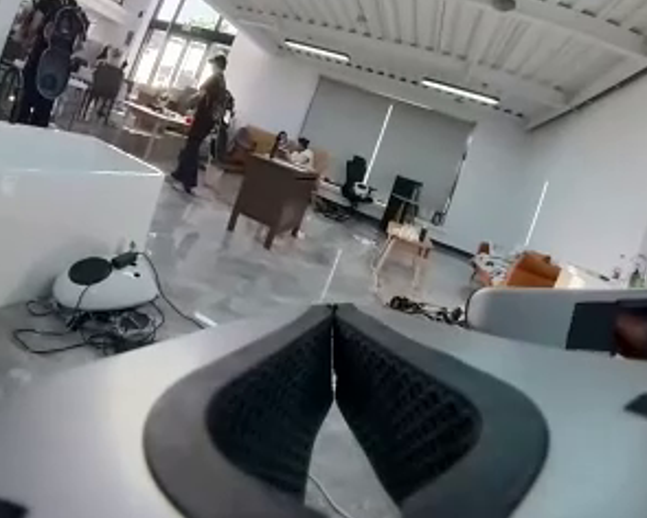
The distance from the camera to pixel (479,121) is 464 cm.
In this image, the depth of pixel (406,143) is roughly 496 cm.
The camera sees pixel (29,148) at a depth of 134 cm.
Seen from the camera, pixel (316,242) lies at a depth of 386 cm.
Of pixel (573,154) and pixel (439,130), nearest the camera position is pixel (573,154).
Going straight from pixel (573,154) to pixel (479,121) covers 159 cm.
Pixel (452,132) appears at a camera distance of 475 cm.
